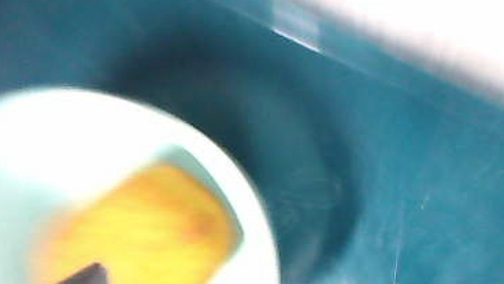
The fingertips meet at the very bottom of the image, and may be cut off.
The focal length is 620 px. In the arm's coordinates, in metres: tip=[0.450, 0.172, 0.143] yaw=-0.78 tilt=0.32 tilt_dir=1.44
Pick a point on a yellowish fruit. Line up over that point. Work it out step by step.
Yellowish fruit: pixel (139, 251)
Where the gripper would land: (373, 175)
Error right in the image ~ -0.074 m
Error up in the image ~ -0.021 m
Image right, in the arm's axes = (cos(yaw), sin(yaw)) = (cos(-0.78), sin(-0.78)) = (0.711, -0.703)
Image up, in the arm's axes = (-sin(yaw), cos(yaw)) = (0.703, 0.711)
Move = error right * image right + error up * image up = -0.074 * (0.711, -0.703) + (-0.021) * (0.703, 0.711) = (-0.067, 0.037) m
Target = tip + move = (0.450, 0.172) + (-0.067, 0.037) = (0.383, 0.209) m
Distance to move = sqrt((-0.067)**2 + 0.037**2) = 0.077 m
Already lined up (within 0.02 m)? 0.077 >= 0.02, so no
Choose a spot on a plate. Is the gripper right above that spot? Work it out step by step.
Plate: pixel (440, 217)
Where the gripper would land: (373, 175)
Error right in the image ~ 0.026 m
Error up in the image ~ -0.015 m
Image right, in the arm's axes = (cos(yaw), sin(yaw)) = (cos(-0.78), sin(-0.78)) = (0.711, -0.703)
Image up, in the arm's axes = (-sin(yaw), cos(yaw)) = (0.703, 0.711)
Move = error right * image right + error up * image up = 0.026 * (0.711, -0.703) + (-0.015) * (0.703, 0.711) = (0.008, -0.029) m
Target = tip + move = (0.450, 0.172) + (0.008, -0.029) = (0.458, 0.143) m
Distance to move = sqrt(0.008**2 + (-0.029)**2) = 0.030 m
Lined up (within 0.02 m)? 0.030 >= 0.02, so no
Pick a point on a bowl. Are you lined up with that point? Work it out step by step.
Bowl: pixel (0, 148)
Where the gripper would land: (373, 175)
Error right in the image ~ -0.124 m
Error up in the image ~ 0.011 m
Image right, in the arm's axes = (cos(yaw), sin(yaw)) = (cos(-0.78), sin(-0.78)) = (0.711, -0.703)
Image up, in the arm's axes = (-sin(yaw), cos(yaw)) = (0.703, 0.711)
Move = error right * image right + error up * image up = -0.124 * (0.711, -0.703) + 0.011 * (0.703, 0.711) = (-0.080, 0.095) m
Target = tip + move = (0.450, 0.172) + (-0.080, 0.095) = (0.370, 0.267) m
Distance to move = sqrt((-0.080)**2 + 0.095**2) = 0.124 m
Lined up (within 0.02 m)? 0.124 >= 0.02, so no
